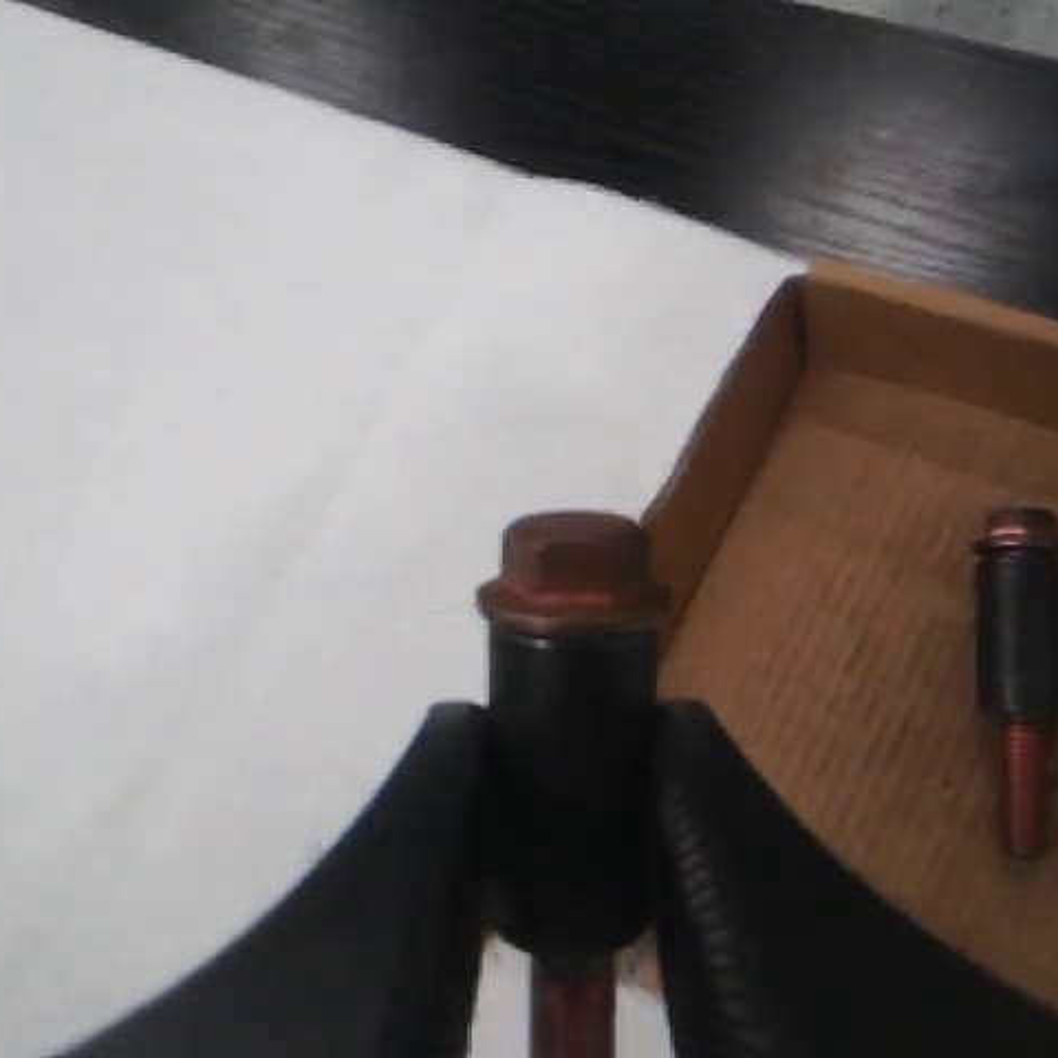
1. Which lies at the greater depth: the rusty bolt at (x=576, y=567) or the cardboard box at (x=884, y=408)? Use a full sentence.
Comparing the rusty bolt at (x=576, y=567) with the cardboard box at (x=884, y=408), the object at greater depth is the cardboard box.
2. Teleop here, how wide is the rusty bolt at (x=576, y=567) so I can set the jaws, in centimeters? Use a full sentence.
The rusty bolt at (x=576, y=567) is roughly 1.5 cm across.
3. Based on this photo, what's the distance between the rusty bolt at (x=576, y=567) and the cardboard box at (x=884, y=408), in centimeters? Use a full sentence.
From the rusty bolt at (x=576, y=567) to the cardboard box at (x=884, y=408) it is 18.9 cm.
